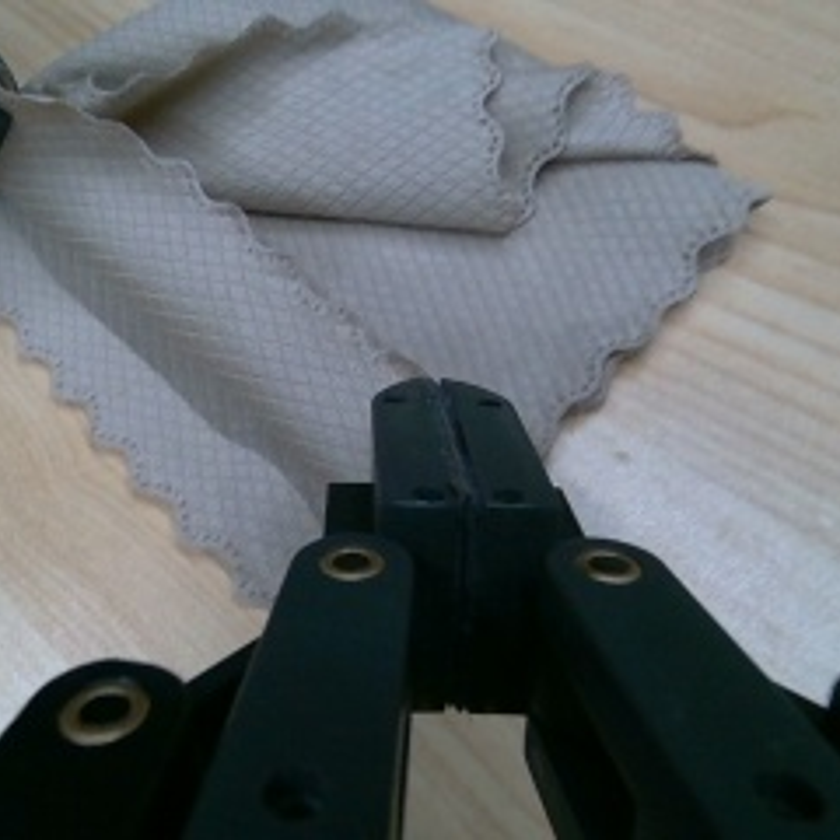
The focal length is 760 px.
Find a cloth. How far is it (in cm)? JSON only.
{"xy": [320, 204], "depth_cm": 14.3}
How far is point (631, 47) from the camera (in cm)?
17.4
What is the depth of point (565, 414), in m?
0.133
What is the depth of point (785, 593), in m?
0.115
